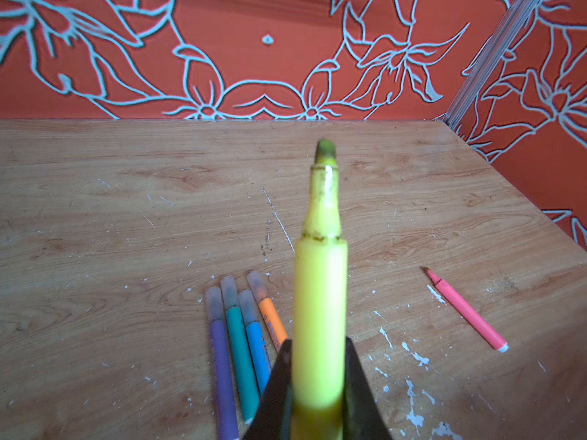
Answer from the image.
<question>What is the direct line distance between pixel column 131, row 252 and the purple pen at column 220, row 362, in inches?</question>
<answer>Roughly 6.5 in in a straight line.</answer>
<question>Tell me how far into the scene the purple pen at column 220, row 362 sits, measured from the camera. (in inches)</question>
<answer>9.4 in, roughly.</answer>
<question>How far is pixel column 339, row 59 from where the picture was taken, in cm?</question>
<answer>It's about 51.4 cm away.</answer>
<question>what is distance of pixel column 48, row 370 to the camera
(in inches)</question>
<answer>Roughly 9.2 in from the viewpoint.</answer>
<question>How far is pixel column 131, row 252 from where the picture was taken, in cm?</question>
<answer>About 30.9 cm from the camera.</answer>
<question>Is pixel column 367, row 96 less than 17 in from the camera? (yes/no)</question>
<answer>No</answer>
